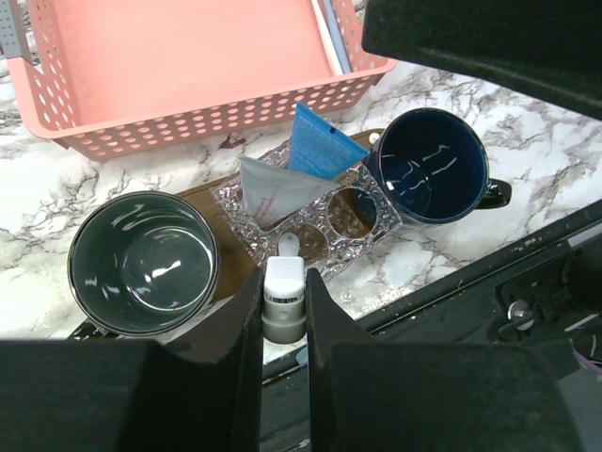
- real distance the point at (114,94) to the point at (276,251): 24 centimeters.
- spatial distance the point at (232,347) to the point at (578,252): 45 centimeters.
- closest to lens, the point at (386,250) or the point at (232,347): The point at (232,347).
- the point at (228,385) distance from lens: 6 centimeters.
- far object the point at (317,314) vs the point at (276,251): The point at (276,251).
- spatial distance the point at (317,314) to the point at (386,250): 29 centimeters.
